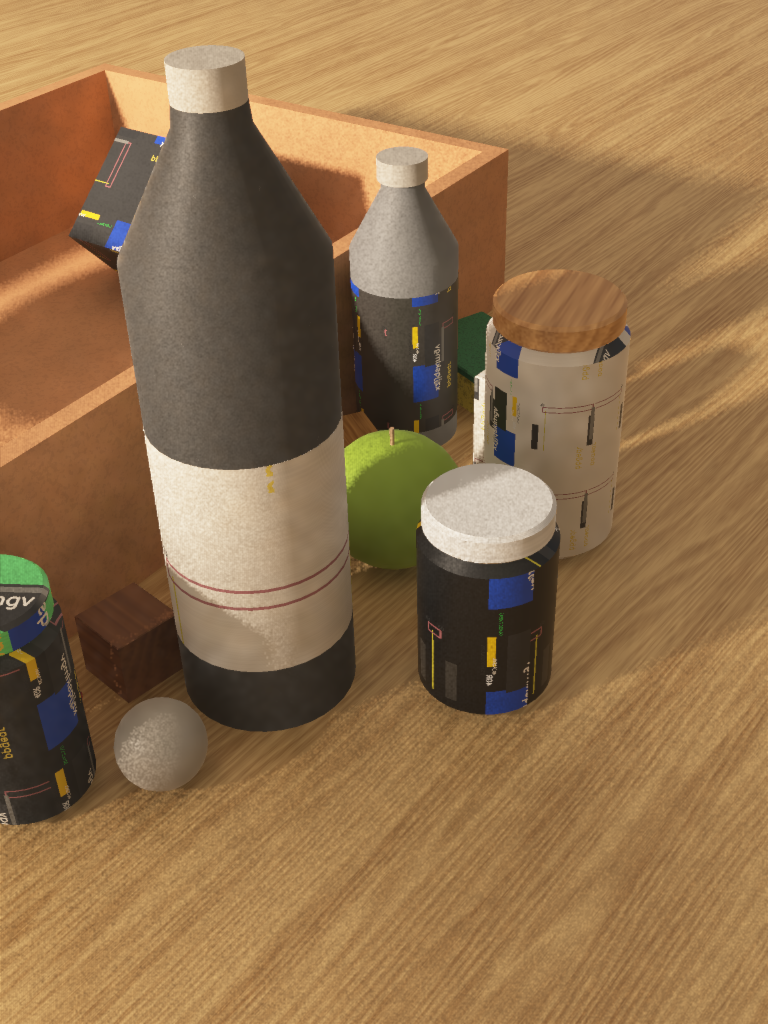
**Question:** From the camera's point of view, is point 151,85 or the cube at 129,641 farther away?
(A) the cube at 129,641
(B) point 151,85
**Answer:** B

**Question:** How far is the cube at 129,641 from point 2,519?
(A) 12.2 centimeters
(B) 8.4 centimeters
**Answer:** B

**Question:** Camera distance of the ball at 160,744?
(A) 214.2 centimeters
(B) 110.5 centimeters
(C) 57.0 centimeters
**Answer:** C

